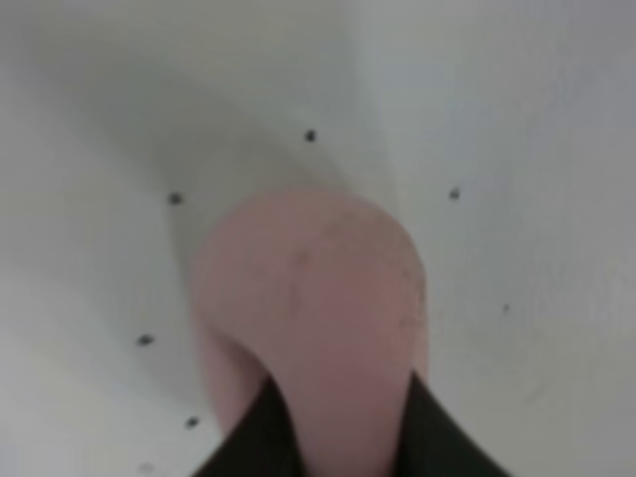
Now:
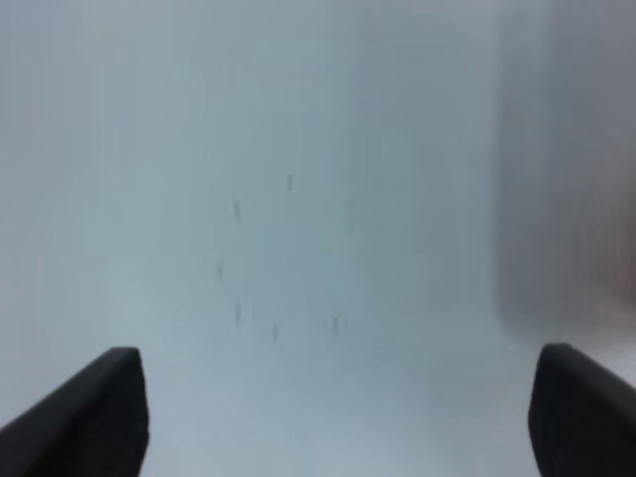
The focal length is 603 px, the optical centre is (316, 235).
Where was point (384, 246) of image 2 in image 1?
[533, 246]
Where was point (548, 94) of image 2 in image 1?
out of view
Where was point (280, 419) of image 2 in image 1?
out of view
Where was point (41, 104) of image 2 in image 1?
out of view
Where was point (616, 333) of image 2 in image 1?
out of view
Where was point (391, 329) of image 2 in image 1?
[517, 400]
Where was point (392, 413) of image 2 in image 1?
out of view
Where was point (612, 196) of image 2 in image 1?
out of view
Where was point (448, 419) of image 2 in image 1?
out of view
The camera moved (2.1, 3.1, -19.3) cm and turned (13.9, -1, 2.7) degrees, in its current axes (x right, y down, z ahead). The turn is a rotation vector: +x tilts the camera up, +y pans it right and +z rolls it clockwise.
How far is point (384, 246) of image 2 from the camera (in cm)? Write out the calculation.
Same point in image 1: (533, 246)
Lens distortion: small
With the camera's turn undone = (533, 246) rotated by (-13.9, 1, -2.7) degrees = (556, 385)
Disparity in x = 556 - 384 = 172 px
Pixels from centre = 556 - 316 = 240 px
Depth = (focal length * move right - pixels from centre * move ahead) / disparity = (603 * 2.1 - 240 * (-19.3)) / 172 = (1266.3 - (-4632)) / 172 = 5898.3 / 172 = 34.3 cm
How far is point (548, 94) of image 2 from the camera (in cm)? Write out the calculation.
Same point in image 1: out of view, so can't triangulate
Depth ~ 33.8 cm
